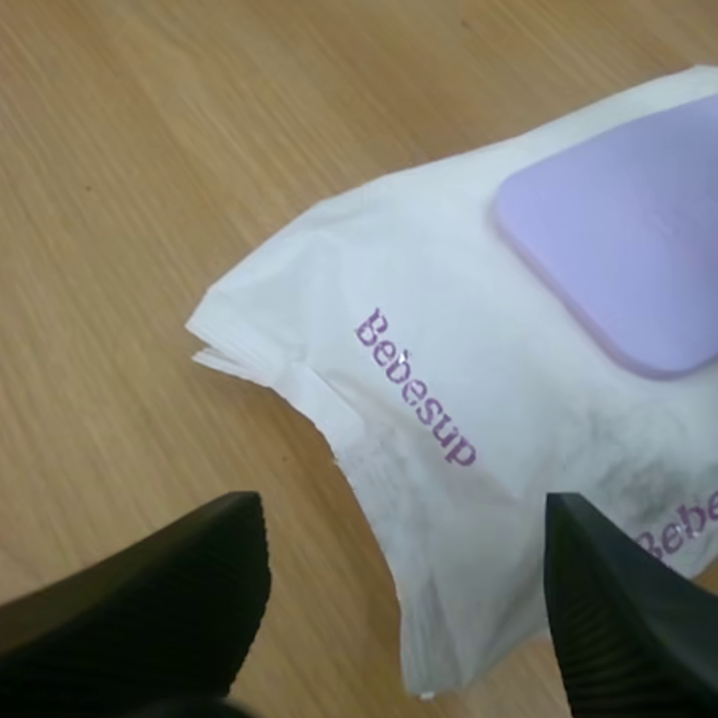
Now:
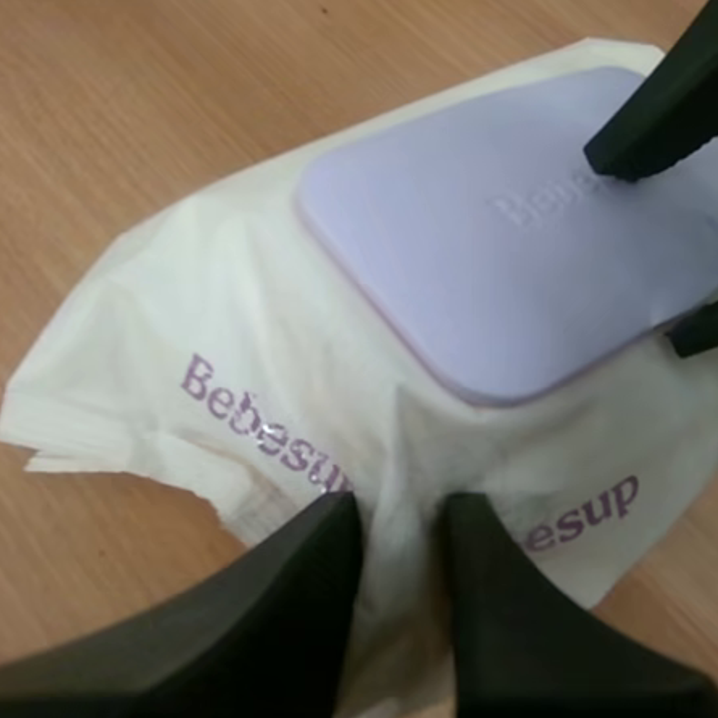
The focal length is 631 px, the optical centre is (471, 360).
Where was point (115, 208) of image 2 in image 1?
[291, 178]
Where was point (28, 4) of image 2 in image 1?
[221, 1]
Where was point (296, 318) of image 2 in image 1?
[485, 272]
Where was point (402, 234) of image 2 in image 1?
[576, 213]
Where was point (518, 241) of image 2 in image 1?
[668, 229]
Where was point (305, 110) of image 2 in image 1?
[449, 109]
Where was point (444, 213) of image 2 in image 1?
[609, 200]
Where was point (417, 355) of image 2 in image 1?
[584, 310]
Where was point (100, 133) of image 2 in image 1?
[279, 113]
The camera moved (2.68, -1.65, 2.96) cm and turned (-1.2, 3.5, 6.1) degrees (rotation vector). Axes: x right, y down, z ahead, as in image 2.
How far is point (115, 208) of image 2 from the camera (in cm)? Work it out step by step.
Match in image 1: (291, 178)
Lens distortion: small
Corrected for the turn = (291, 178) rotated by (1.2, -3.5, -6.1) degrees = (228, 183)
Disparity in x = 228 - 115 = 113 px
Pixels from centre = 228 - 471 = -243 px
Depth = (focal length * move right - pixels from centre * move ahead) / disparity = (631 * 2.68 - (-243) * 2.96) / 113 = (1691.08 - (-719.28)) / 113 = 2410.36 / 113 = 21.3 cm
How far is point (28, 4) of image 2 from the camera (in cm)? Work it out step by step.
Match in image 1: (221, 1)
Lens distortion: small
Corrected for the turn = (221, 1) rotated by (1.2, -3.5, -6.1) degrees = (132, 5)
Disparity in x = 132 - 28 = 104 px
Pixels from centre = 132 - 471 = -339 px
Depth = (focal length * move right - pixels from centre * move ahead) / disparity = (631 * 2.68 - (-339) * 2.96) / 104 = (1691.08 - (-1003.44)) / 104 = 2694.52 / 104 = 25.9 cm
